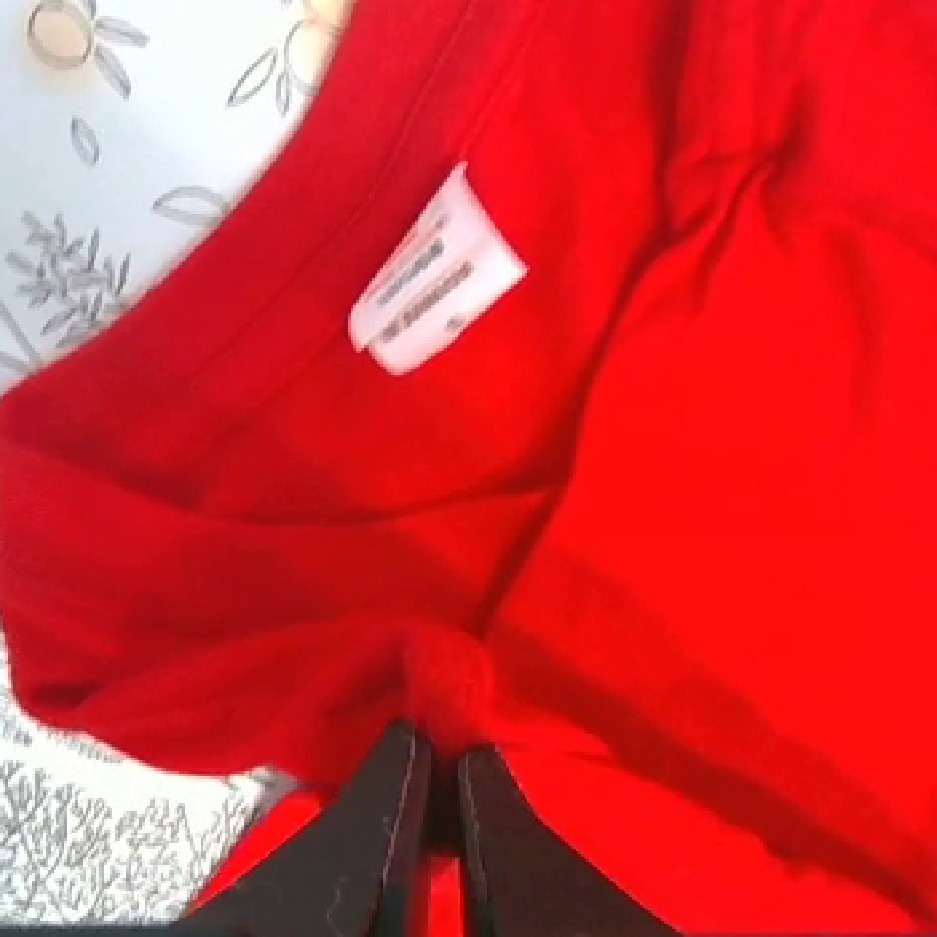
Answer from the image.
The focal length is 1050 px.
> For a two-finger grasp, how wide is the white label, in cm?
1.5 centimetres.
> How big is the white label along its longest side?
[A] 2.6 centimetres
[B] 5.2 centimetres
[A]
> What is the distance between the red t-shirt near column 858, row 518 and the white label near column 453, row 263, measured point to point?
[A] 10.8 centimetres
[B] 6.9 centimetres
[A]
